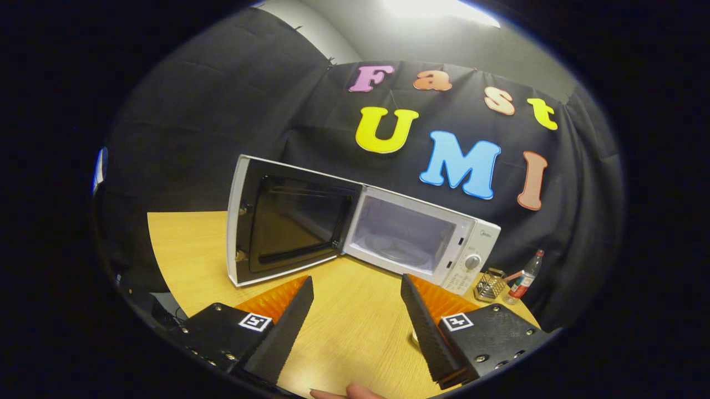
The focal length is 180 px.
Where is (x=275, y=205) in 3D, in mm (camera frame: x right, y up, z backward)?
(-126, 2, -251)

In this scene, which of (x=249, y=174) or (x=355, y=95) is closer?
(x=249, y=174)

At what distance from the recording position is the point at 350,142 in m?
0.891

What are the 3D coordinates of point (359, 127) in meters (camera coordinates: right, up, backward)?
(-0.003, 0.484, -0.879)

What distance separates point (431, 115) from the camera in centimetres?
73.6

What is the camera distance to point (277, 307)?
86 millimetres

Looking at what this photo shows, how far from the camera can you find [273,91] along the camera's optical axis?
0.770 meters

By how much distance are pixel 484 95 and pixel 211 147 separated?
145.4 cm

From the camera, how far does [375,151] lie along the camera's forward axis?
2.750 ft

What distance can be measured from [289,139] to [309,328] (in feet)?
3.742

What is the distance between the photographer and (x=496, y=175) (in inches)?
23.91

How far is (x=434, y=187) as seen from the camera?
72.5 cm

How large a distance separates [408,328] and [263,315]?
30.0 centimetres

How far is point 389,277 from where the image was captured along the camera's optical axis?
442mm

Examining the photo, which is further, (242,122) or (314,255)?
(242,122)

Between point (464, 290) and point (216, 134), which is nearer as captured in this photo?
point (464, 290)

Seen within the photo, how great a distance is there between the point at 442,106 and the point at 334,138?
61.4 centimetres

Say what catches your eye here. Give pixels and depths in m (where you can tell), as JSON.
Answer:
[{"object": "microwave", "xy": [421, 241]}, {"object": "worktop", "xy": [355, 326], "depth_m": 0.246}]
